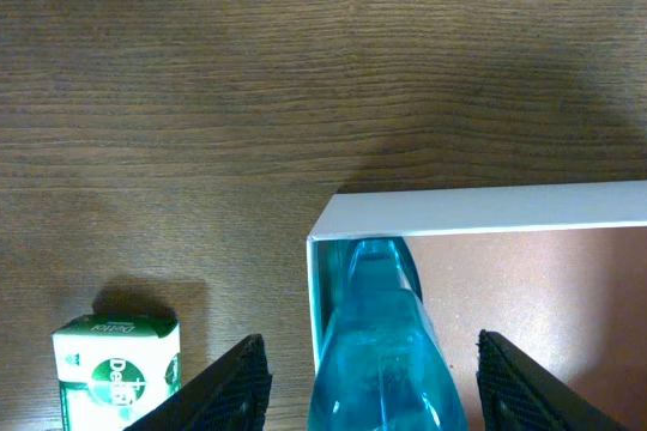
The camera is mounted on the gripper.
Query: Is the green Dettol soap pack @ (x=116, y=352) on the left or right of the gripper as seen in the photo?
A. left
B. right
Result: A.
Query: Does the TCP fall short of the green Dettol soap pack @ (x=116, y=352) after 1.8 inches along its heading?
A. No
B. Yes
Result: B.
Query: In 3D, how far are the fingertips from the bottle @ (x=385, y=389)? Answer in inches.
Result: 0.5 inches
